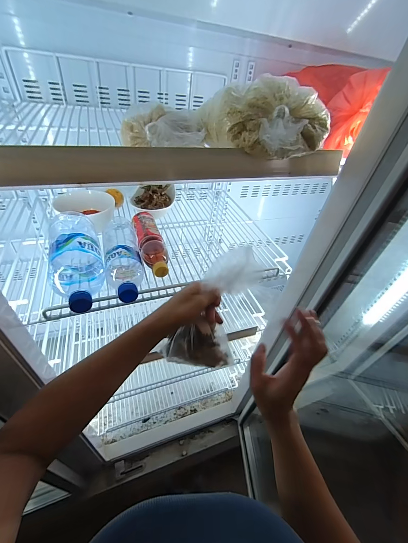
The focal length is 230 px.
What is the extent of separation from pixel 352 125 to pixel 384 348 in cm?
91.7

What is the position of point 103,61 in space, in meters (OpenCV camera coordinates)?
(-0.236, -0.493, 0.552)

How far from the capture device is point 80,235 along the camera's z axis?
0.415m

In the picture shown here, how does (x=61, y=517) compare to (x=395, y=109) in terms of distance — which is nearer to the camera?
(x=395, y=109)

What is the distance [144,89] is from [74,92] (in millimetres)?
169

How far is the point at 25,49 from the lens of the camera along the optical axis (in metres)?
0.506

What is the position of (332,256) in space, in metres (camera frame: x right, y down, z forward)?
(0.221, -0.025, 0.404)

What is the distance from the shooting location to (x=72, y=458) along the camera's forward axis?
2.449 feet

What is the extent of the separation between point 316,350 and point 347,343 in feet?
3.250

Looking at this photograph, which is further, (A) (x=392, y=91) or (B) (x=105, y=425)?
(B) (x=105, y=425)

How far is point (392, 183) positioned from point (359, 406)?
1.128m

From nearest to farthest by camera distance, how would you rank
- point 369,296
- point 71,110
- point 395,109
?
point 395,109 < point 71,110 < point 369,296

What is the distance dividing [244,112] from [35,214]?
24.93 inches

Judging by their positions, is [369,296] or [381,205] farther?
[369,296]

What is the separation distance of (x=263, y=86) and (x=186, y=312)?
311 mm

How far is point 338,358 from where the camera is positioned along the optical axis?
3.710 ft

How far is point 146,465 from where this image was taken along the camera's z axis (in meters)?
0.847

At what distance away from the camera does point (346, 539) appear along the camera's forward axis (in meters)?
0.295

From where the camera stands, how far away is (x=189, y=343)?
0.375 metres

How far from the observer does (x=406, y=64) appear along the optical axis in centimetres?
27.3

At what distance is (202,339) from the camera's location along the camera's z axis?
14.61 inches

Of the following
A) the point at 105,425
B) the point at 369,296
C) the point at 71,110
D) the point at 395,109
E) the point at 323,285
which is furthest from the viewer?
the point at 369,296

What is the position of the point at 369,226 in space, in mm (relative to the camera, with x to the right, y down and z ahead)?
(233, -64, 331)
